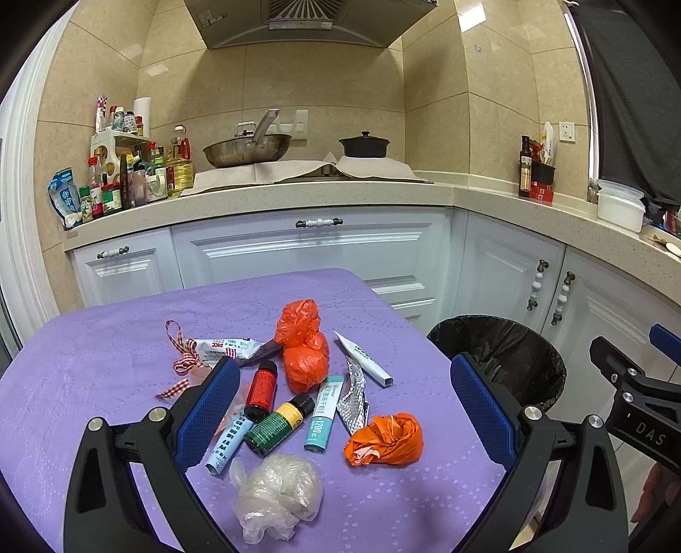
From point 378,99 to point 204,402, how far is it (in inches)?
53.86

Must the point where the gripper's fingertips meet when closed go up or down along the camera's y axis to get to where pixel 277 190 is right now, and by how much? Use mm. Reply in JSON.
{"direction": "up", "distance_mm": 262}

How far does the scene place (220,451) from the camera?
6.15 inches

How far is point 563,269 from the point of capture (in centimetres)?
39.8

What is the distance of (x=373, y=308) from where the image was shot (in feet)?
1.294

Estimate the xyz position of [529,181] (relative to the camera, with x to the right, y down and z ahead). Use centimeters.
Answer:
(66.8, -37.9, 71.5)

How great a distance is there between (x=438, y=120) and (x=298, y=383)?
1.072m

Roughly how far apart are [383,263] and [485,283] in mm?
304

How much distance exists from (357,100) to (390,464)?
4.374ft

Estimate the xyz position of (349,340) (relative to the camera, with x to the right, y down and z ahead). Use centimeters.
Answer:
(0.6, 6.7, 31.7)

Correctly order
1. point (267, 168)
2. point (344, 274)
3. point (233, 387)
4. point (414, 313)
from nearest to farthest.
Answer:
point (233, 387) < point (344, 274) < point (267, 168) < point (414, 313)

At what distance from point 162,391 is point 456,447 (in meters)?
0.300

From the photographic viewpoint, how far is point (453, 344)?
487 mm

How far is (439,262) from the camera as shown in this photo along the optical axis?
0.805m

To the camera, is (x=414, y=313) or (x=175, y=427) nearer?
(x=175, y=427)

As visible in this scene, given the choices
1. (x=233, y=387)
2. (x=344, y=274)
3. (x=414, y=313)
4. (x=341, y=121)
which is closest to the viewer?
(x=233, y=387)

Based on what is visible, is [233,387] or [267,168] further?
[267,168]

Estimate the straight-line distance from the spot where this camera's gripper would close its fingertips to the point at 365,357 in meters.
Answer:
0.144

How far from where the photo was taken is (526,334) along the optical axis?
0.436m

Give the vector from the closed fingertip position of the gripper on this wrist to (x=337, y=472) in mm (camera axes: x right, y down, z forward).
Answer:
(-5, 109, 34)

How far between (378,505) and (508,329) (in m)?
0.464

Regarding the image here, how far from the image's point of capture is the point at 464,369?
0.097 metres

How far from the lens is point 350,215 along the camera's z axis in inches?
26.11

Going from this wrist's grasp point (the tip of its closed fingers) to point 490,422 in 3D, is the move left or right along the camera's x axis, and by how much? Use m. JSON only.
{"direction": "right", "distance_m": 0.051}

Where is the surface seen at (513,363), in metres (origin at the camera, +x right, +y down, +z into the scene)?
(0.351, 0.161, 0.444)

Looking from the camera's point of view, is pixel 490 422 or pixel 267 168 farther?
pixel 267 168

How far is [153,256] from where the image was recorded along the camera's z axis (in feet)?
1.832
